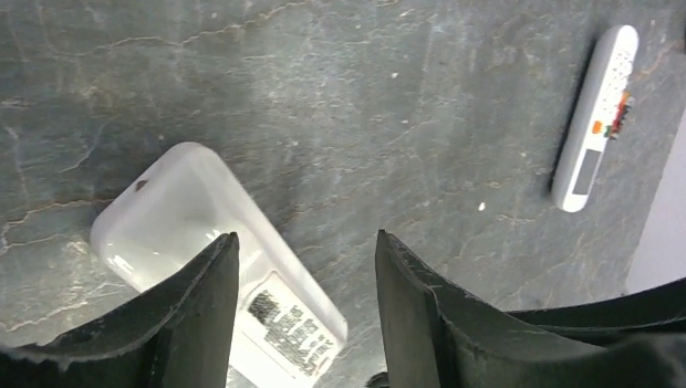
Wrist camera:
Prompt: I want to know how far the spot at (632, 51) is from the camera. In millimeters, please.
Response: Around 374 mm.

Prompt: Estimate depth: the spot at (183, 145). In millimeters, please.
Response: Around 158 mm.

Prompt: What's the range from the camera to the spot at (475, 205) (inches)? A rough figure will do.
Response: The spot at (475, 205) sits about 13 in away.

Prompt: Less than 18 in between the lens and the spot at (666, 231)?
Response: nope

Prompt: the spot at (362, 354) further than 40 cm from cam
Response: nope

